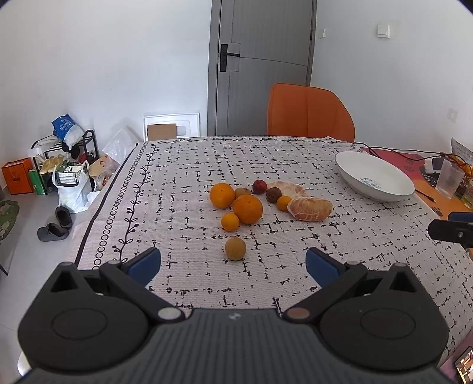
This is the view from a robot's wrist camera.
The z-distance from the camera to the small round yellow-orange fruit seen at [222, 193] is 330 mm.
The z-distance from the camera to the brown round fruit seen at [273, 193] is 357 mm.
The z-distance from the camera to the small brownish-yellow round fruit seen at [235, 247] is 255 mm.
